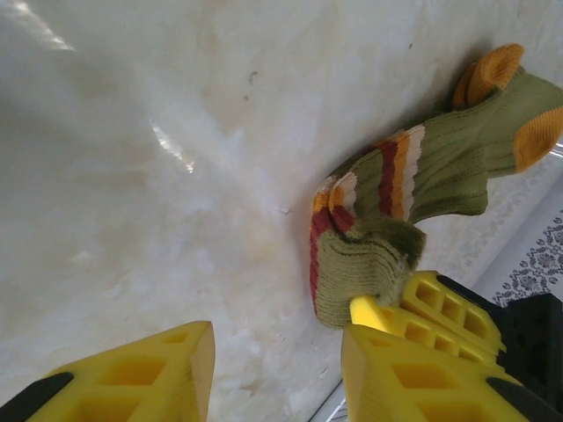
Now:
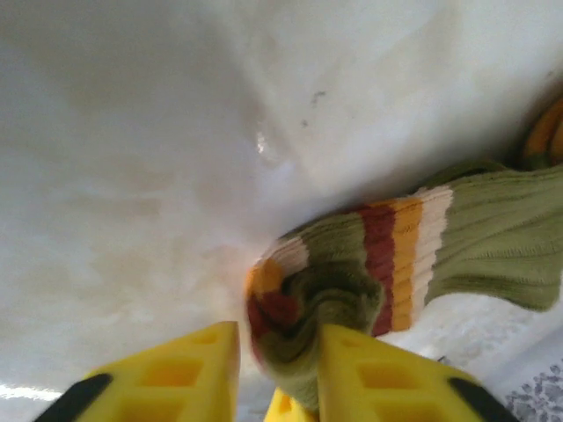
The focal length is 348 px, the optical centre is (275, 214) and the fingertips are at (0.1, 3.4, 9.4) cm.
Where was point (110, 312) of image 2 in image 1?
[113, 284]
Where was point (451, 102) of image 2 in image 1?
[348, 71]
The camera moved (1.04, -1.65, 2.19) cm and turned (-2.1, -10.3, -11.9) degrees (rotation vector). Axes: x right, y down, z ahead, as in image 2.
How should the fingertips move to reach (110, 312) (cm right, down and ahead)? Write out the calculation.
Match in image 1: (113, 284)
Lens distortion: small
Corrected for the turn = (113, 284) rotated by (2.1, 10.3, 11.9) degrees = (176, 241)
Disparity in y = 241 - 312 = -71 px
Pixels from centre = 241 - 214 = 27 px
Depth = (focal length * move down - pixels from centre * move ahead) / disparity = (348 * (-1.65) - 27 * 2.19) / (-71) = (-574.2 - 59.13) / (-71) = -633.33 / (-71) = 8.9 cm
Right of the camera = (x - centre x) * depth / focal length = (110 - 275) * 8.9 / 348 = -4.2 cm
Down from the camera = (y - centre y) * depth / focal length = (312 - 214) * 8.9 / 348 = 2.5 cm
Offset = (right, down, depth) - fingertips = (-4.2, 2.5, 8.9) - (0.1, 3.4, 9.4) = (-4.3, -0.9, -0.5) cm
Between the fingers? maybe
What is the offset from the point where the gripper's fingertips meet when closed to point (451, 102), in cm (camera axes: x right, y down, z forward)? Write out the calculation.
Match in image 1: (348, 71)
Lens distortion: small
Corrected for the turn = (348, 71) rotated by (2.1, 10.3, 11.9) degrees = (450, 73)
Disparity in y = 73 - 102 = -29 px
Pixels from centre = 73 - 214 = -141 px
Depth = (focal length * move down - pixels from centre * move ahead) / disparity = (348 * (-1.65) - (-141) * 2.19) / (-29) = (-574.2 - (-308.79)) / (-29) = -265.41 / (-29) = 9.2 cm
Right of the camera = (x - centre x) * depth / focal length = (451 - 275) * 9.2 / 348 = 4.7 cm
Down from the camera = (y - centre y) * depth / focal length = (102 - 214) * 9.2 / 348 = -3.0 cm
Offset = (right, down, depth) - fingertips = (4.7, -3.0, 9.2) - (0.1, 3.4, 9.4) = (4.6, -6.4, -0.2) cm
Between the fingers? no
